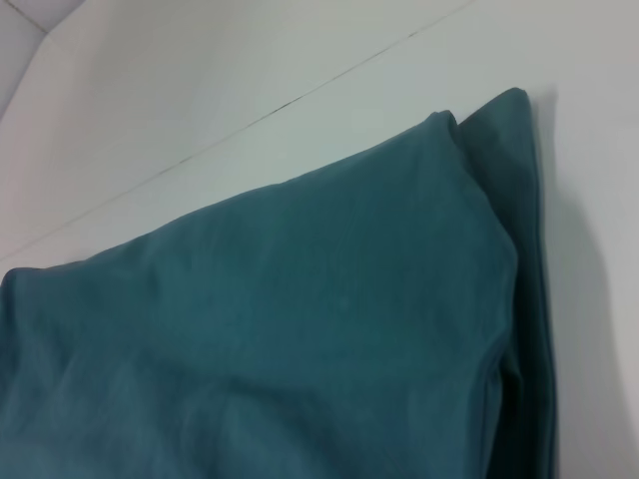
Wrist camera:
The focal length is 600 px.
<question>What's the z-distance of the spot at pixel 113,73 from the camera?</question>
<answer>76.8 centimetres</answer>
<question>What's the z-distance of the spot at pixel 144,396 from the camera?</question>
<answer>37.2 centimetres</answer>
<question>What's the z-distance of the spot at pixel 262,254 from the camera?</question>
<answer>36.7 centimetres</answer>
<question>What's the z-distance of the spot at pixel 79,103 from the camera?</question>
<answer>79.6 centimetres</answer>
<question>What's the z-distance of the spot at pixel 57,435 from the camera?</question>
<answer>41.0 centimetres</answer>
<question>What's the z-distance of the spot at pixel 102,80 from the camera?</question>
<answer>78.2 centimetres</answer>
